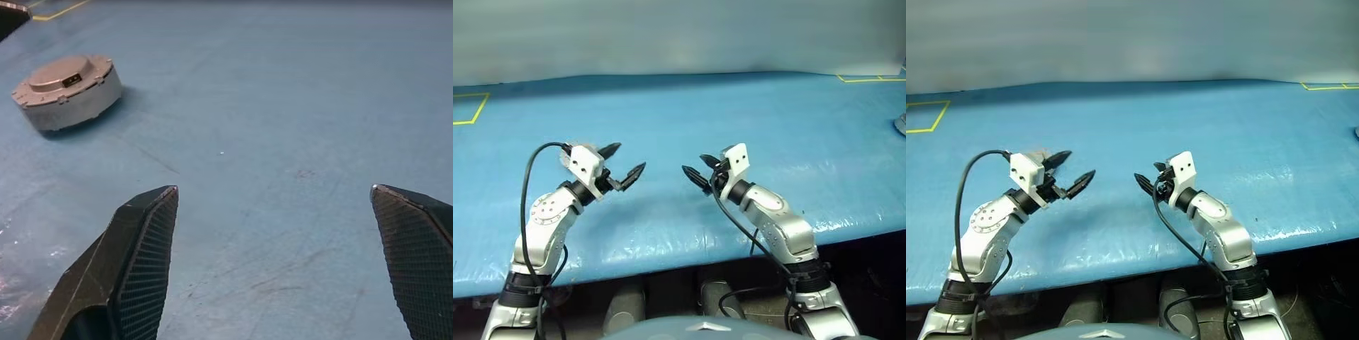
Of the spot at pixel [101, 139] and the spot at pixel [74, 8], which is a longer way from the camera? the spot at pixel [74, 8]
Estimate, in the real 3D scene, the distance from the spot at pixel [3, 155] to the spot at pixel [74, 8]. 533 millimetres
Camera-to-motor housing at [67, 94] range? 321 millimetres
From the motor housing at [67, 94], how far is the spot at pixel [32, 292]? 175 millimetres
